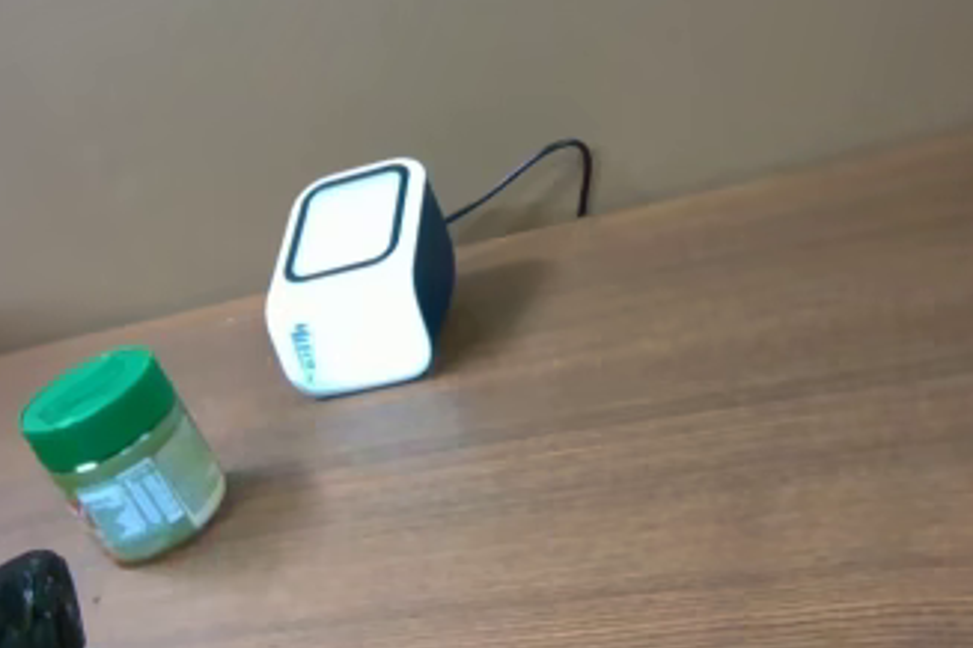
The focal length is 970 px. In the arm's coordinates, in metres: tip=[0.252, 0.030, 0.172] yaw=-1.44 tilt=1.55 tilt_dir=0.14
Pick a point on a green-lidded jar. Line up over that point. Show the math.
Green-lidded jar: pixel (114, 438)
Spot straight below the gripper: below the image
Gap right in the image ≈ -0.241 m
Gap up in the image ≈ 0.277 m
Image right, in the arm's axes = (cos(yaw), sin(yaw)) = (cos(-1.44), sin(-1.44)) = (0.130, -0.991)
Image up, in the arm's axes = (-sin(yaw), cos(yaw)) = (0.991, 0.130)
Move = gap right × image right + gap up × image up = -0.241 × (0.130, -0.991) + 0.277 × (0.991, 0.130) = (0.243, 0.275) m
Goal = tip + move = (0.252, 0.030) + (0.243, 0.275) = (0.495, 0.305) m
Length of the move = √(0.243² + 0.275²) = 0.367 m
Lined up before the move (within 0.02 m)? 0.367 ≥ 0.02, so no
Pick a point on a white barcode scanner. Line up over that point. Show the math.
White barcode scanner: pixel (364, 263)
Spot straight below the gripper: below the image
Gap right in the image ≈ -0.145 m
Gap up in the image ≈ 0.396 m
Image right, in the arm's axes = (cos(yaw), sin(yaw)) = (cos(-1.44), sin(-1.44)) = (0.130, -0.991)
Image up, in the arm's axes = (-sin(yaw), cos(yaw)) = (0.991, 0.130)
Move = gap right × image right + gap up × image up = -0.145 × (0.130, -0.991) + 0.396 × (0.991, 0.130) = (0.374, 0.195) m
Goal = tip + move = (0.252, 0.030) + (0.374, 0.195) = (0.626, 0.225) m
Length of the move = √(0.374² + 0.195²) = 0.422 m
Lined up before the move (within 0.02 m)? 0.422 ≥ 0.02, so no
